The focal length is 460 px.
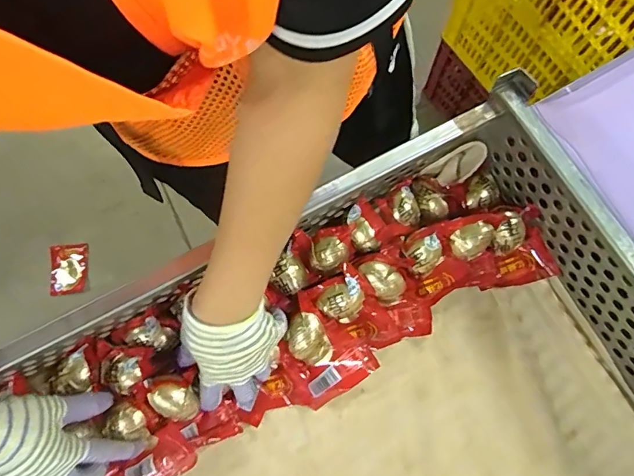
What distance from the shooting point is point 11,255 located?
4.121 ft

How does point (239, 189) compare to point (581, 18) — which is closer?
point (239, 189)

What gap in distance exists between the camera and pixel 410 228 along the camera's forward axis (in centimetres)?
52.1

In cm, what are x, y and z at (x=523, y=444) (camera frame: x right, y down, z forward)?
(23.0, 23.0, 50.7)

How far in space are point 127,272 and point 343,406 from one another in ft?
3.320

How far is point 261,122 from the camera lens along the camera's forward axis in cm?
29.8

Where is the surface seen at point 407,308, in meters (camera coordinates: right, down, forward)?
(0.106, 0.082, 0.532)

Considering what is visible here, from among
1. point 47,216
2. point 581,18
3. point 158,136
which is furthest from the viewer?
point 47,216

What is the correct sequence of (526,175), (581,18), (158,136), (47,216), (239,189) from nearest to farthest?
(239,189)
(158,136)
(526,175)
(581,18)
(47,216)

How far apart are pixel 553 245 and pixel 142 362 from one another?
469 mm

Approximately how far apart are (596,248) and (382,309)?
0.228m

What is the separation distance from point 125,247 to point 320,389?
1.045m

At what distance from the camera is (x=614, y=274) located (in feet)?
1.463

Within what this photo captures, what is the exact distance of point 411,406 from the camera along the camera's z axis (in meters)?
0.519

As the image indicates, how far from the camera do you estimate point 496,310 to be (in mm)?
539

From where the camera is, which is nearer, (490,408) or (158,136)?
(158,136)

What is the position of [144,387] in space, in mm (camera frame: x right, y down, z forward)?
(-176, 154, 467)

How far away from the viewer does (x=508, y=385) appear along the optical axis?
1.719 ft

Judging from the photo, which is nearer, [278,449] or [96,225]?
[278,449]

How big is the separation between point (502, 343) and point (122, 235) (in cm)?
118.6

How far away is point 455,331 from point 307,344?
7.07 inches

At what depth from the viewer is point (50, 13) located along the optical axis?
191 millimetres

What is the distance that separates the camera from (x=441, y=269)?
1.732 ft
